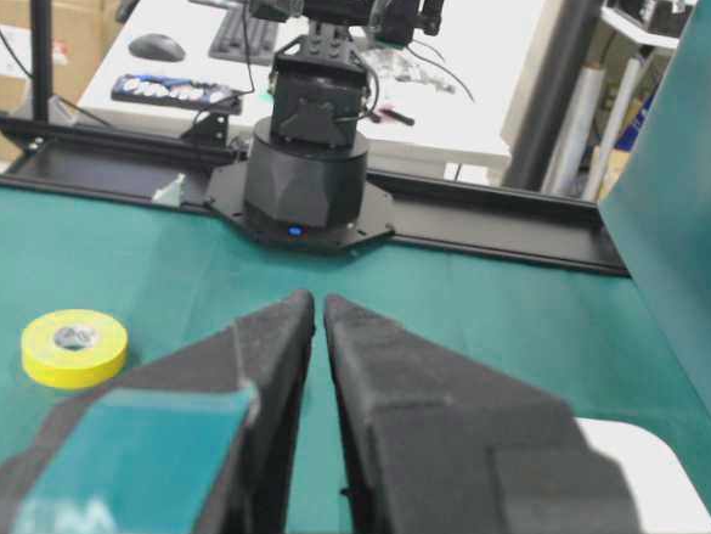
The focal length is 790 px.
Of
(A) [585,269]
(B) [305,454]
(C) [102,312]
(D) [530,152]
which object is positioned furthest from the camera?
(D) [530,152]

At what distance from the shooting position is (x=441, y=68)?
1651 millimetres

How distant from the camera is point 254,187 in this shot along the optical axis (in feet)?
2.698

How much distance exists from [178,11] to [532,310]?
4.025ft

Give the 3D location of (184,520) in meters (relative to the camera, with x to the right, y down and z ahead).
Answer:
(-0.017, 0.025, 0.078)

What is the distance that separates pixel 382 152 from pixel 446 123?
0.614 ft

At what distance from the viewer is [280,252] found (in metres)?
0.795

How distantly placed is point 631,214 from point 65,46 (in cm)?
182.1

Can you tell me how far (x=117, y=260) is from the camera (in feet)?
2.379

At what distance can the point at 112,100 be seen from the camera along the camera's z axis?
1.191 m

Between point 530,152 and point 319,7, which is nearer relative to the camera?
point 319,7

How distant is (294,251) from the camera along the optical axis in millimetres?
801

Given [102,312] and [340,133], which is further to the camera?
[340,133]

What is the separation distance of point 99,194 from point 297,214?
8.40 inches

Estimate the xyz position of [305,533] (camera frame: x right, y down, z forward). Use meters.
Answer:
(-0.031, 0.163, 0.481)

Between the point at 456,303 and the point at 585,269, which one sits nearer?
the point at 456,303

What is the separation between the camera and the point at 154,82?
4.174 feet

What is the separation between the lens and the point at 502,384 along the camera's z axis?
0.098m

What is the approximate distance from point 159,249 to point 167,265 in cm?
3.0

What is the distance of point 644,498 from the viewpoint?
0.260 feet

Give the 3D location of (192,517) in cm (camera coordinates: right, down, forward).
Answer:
(-1.6, 2.5, 7.9)

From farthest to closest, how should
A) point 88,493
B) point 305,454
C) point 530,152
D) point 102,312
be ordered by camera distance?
point 530,152 > point 102,312 > point 305,454 > point 88,493

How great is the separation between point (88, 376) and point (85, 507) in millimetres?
515
